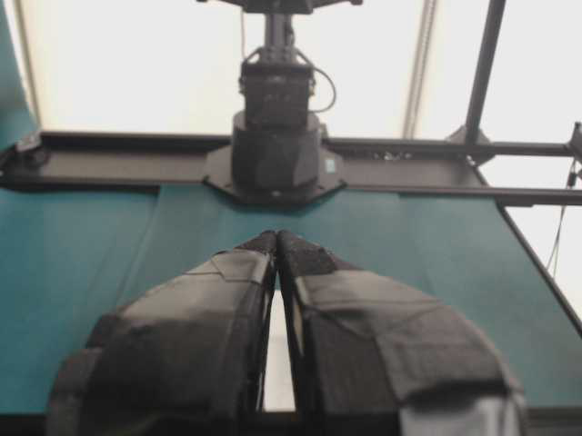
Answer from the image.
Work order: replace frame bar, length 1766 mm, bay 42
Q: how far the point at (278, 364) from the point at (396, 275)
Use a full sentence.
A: The Euclidean distance from the point at (278, 364) to the point at (396, 275) measures 7.2 inches.
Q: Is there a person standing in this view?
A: No, nobody is visible.
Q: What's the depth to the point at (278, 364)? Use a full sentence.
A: The range from the camera to the point at (278, 364) is 19.4 inches.
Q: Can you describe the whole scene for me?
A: Two dark gripper fingers come up from the bottom of the view over a teal work surface. Beyond them, a black mount with a thick base and a looping cable stands by a dark horizontal rail. The background is very bright and whitish, with dark bars of a frame on the right.
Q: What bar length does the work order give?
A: The work order gives a bar length of 1766 mm.
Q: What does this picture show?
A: A dark two-fingered gripper reaches over a teal surface towards a black machine-like mount on a dark rail.
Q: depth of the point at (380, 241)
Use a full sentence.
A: From the viewpoint of this photo, the point at (380, 241) is 26.2 inches away.
